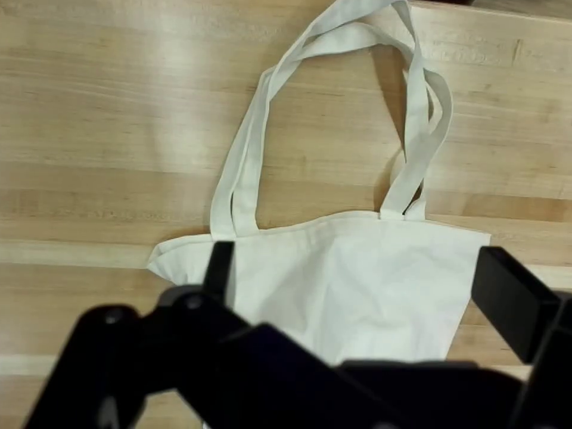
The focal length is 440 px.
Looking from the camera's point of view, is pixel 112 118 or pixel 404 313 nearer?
pixel 112 118

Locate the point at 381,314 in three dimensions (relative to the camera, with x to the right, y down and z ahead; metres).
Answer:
(0.100, 0.106, 0.461)

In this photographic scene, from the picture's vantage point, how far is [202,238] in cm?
44.3

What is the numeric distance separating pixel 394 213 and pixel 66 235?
342 mm

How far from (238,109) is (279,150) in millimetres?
58

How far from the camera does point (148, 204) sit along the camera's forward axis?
0.445 metres

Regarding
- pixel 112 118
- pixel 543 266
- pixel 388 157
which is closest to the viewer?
pixel 112 118

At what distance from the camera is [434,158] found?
0.461 meters

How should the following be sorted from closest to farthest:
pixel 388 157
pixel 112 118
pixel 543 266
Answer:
pixel 112 118
pixel 388 157
pixel 543 266

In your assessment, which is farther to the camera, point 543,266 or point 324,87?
point 543,266

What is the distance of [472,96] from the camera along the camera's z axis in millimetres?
450

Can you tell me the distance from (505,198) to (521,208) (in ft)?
0.074

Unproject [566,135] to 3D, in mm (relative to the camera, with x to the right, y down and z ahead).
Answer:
(300, -84, 473)

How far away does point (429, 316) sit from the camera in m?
0.504

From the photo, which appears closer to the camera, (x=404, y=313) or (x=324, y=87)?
(x=324, y=87)

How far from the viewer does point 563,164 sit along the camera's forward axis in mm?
482

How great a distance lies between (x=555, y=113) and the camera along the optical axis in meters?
0.465

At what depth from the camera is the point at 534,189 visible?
48.5cm

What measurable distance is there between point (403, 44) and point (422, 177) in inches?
5.06

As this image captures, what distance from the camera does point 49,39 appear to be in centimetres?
39.5

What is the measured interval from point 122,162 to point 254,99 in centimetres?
14.5

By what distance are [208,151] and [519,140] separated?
1.072ft

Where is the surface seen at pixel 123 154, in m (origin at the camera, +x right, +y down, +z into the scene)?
(-0.161, -0.059, 0.430)
